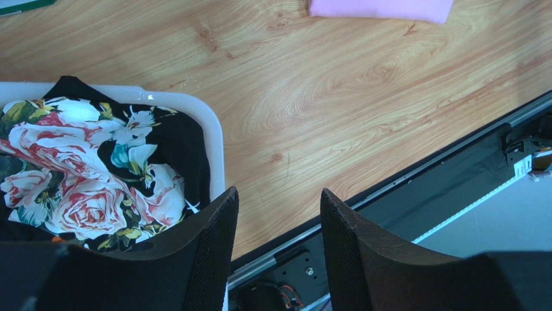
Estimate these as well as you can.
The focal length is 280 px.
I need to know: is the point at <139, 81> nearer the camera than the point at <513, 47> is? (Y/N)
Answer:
Y.
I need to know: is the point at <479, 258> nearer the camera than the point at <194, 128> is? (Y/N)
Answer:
Y.
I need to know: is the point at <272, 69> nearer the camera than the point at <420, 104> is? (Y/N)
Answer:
Y.
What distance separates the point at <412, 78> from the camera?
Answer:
417 mm.
